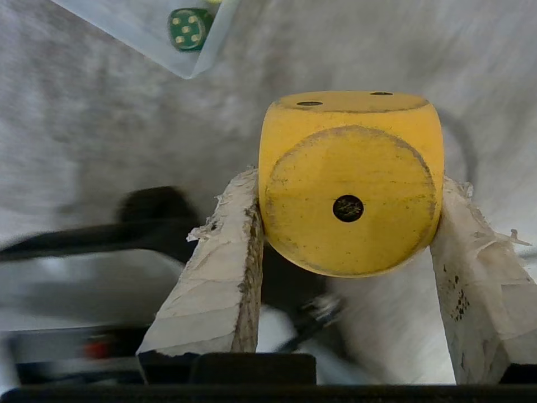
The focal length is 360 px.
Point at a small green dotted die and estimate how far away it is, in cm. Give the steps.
Location: (190, 20)
Edges: (169, 29), (209, 29)
Size in the image = 209 - 169 = 40 px
Real size ≈ 5.3 cm
Depth = focal length * real size / size in the image = 360 * 5.3 / 40 = 47.7 cm
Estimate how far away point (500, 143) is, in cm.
51.9
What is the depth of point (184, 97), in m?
0.552
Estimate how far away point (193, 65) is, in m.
0.521
